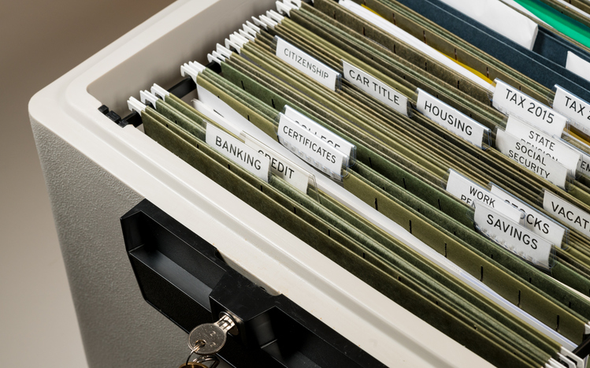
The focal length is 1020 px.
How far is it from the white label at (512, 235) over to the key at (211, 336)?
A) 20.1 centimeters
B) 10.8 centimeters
A
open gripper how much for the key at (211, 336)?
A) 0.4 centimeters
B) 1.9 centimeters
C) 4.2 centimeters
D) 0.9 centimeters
B
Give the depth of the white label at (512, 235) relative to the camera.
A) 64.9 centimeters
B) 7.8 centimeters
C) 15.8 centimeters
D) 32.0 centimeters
A
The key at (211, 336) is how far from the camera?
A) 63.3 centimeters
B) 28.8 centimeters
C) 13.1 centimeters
A
